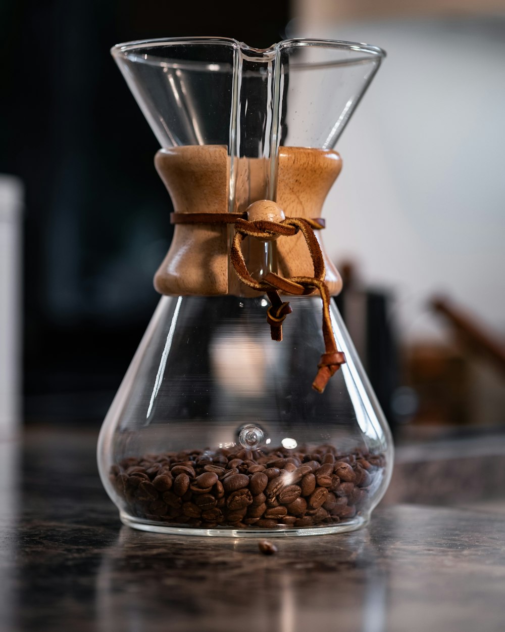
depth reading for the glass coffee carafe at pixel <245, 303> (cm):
65
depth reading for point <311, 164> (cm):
66
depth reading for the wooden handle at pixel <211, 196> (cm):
66
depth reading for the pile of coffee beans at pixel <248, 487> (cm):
62
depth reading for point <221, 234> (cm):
66
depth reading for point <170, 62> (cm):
66
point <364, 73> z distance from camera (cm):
68
